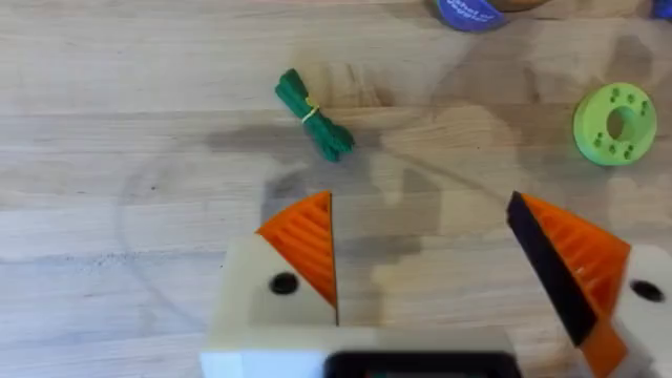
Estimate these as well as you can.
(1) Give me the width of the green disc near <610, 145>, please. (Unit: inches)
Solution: 3.6 in
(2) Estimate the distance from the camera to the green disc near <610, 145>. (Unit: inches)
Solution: 16.3 in
